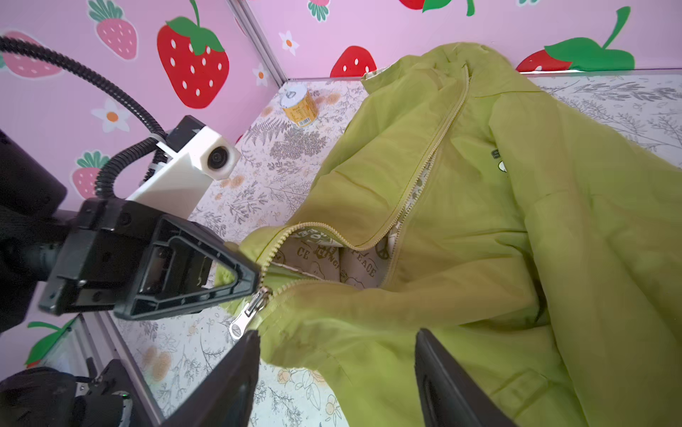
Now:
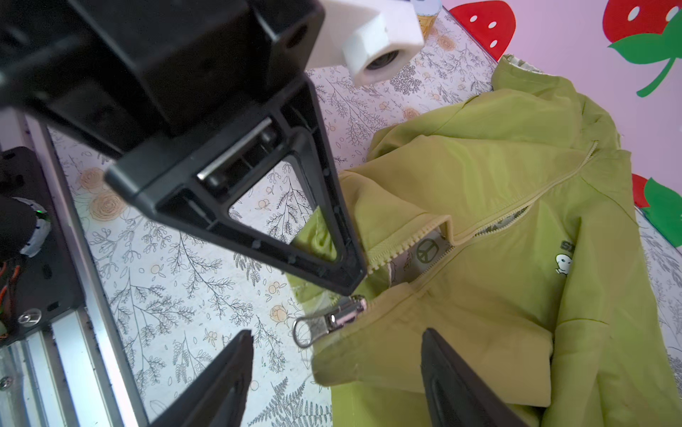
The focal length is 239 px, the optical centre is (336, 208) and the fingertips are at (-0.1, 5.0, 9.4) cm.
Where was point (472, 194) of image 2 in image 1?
[379, 183]
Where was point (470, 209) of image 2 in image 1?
[386, 197]
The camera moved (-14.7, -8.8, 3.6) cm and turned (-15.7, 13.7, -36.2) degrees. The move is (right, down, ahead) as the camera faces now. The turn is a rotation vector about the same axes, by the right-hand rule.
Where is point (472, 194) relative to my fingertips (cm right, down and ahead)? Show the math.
Match in image 1: (379, 183)
Lens distortion: small
Without the rotation = (379, 183) rotated by (15.7, -13.7, 36.2) degrees = (353, 133)
Disparity in x = 353 - 472 = -119 px
Pixels from centre = 353 - 336 = 17 px
Depth = (focal length × move right - pixels from centre × move ahead) / disparity = (239 × (-14.7) - 17 × 3.6) / (-119) = (-3513.3 - 61.2) / (-119) = -3574.5 / (-119) = 30.0 cm
Right of the camera = (x - centre x) × depth / focal length = (472 - 336) × 30.0 / 239 = 17.1 cm
Down from the camera = (y - centre y) × depth / focal length = (194 - 208) × 30.0 / 239 = -1.8 cm
From the fingertips = (right, down, depth) - fingertips = (17.1, -1.8, 30.0) - (-0.1, 5.0, 9.4) = (17.2, -6.8, 20.6) cm
If I closed now, would that point be between the fingertips? no
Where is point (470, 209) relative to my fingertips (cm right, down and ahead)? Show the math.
Match in image 1: (386, 197)
Lens distortion: small
Without the rotation = (386, 197) rotated by (15.7, -13.7, 36.2) degrees = (349, 149)
Disparity in x = 349 - 470 = -121 px
Pixels from centre = 349 - 336 = 13 px
Depth = (focal length × move right - pixels from centre × move ahead) / disparity = (239 × (-14.7) - 13 × 3.6) / (-121) = (-3513.3 - 46.8) / (-121) = -3560.1 / (-121) = 29.4 cm
Right of the camera = (x - centre x) × depth / focal length = (470 - 336) × 29.4 / 239 = 16.5 cm
Down from the camera = (y - centre y) × depth / focal length = (209 - 208) × 29.4 / 239 = 0.1 cm
From the fingertips = (right, down, depth) - fingertips = (16.5, 0.1, 29.4) - (-0.1, 5.0, 9.4) = (16.6, -4.9, 20.0) cm
If I closed now, would that point be between the fingertips? no
